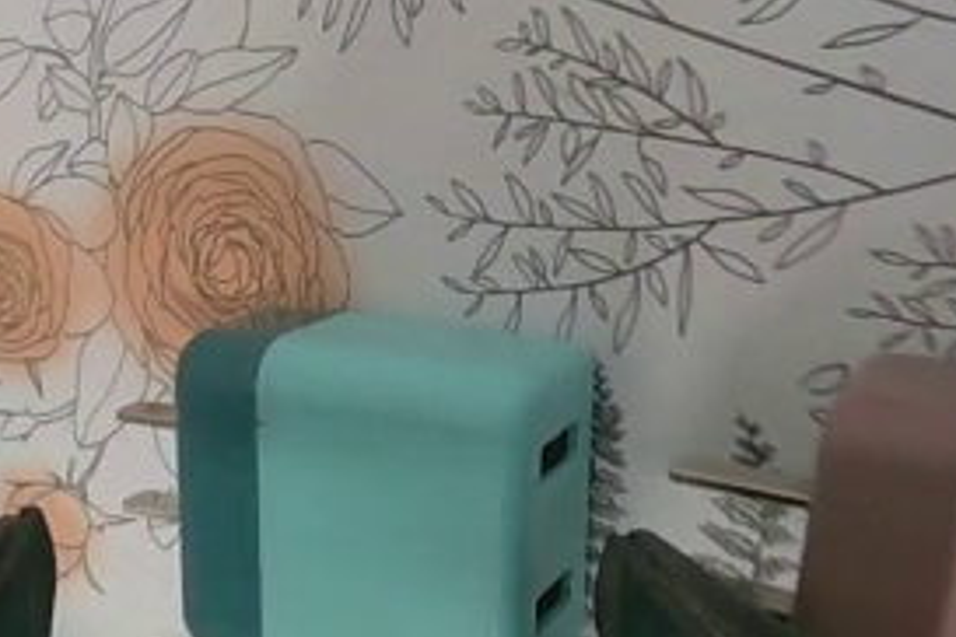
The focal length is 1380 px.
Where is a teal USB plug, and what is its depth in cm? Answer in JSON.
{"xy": [383, 474], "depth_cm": 15.2}
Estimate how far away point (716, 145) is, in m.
0.152
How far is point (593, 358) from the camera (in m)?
0.165
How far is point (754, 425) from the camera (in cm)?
15.7
